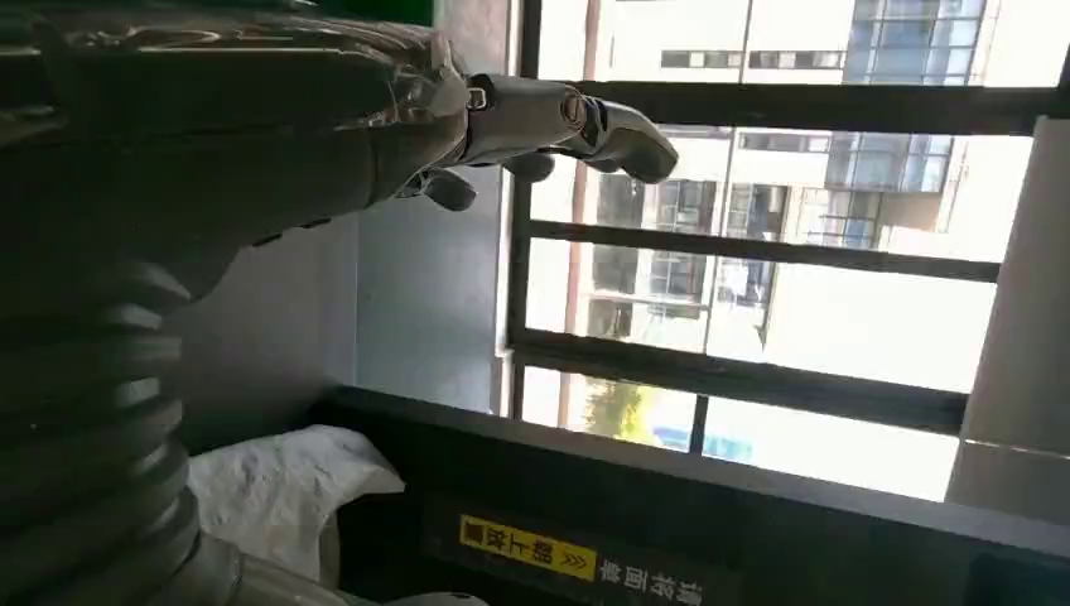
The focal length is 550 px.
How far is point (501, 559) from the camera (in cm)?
34.0
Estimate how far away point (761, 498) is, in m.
0.28
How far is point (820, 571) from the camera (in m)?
0.27
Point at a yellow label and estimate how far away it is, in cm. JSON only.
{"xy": [521, 546], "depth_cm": 33.4}
